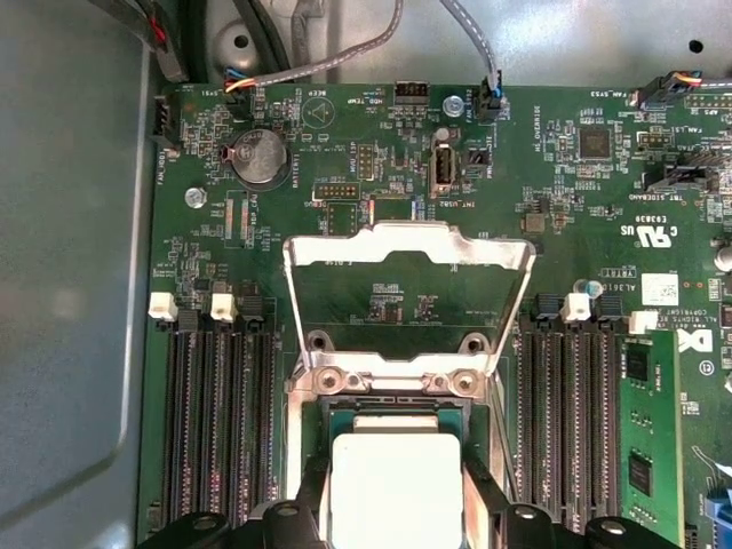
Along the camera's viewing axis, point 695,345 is 15.9 cm out.
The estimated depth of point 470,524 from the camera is 13.1 cm.
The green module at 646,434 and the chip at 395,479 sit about 7.9 cm from each other.
